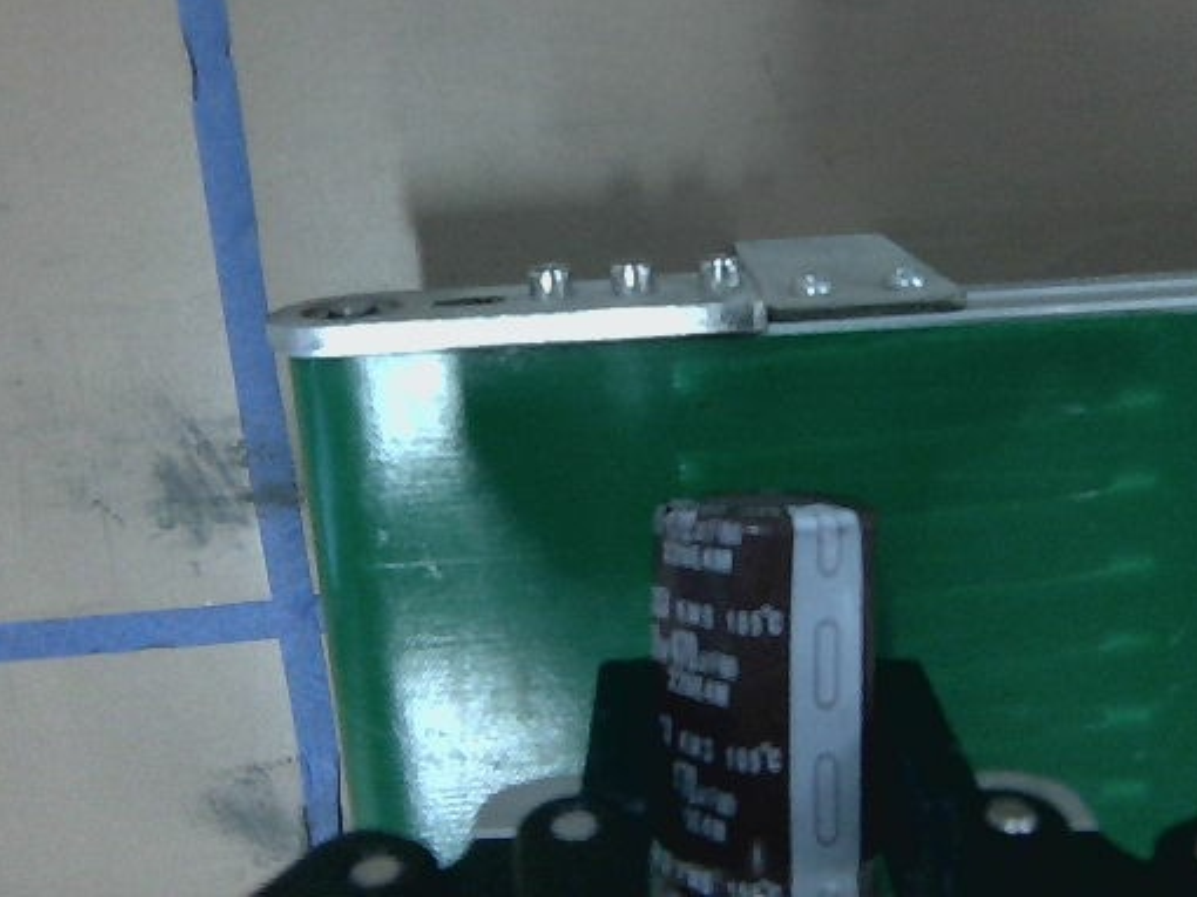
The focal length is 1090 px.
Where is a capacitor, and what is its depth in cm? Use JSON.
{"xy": [763, 609], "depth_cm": 13.1}
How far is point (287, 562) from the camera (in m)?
0.26
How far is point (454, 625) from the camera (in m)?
0.19
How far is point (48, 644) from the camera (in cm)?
26.1
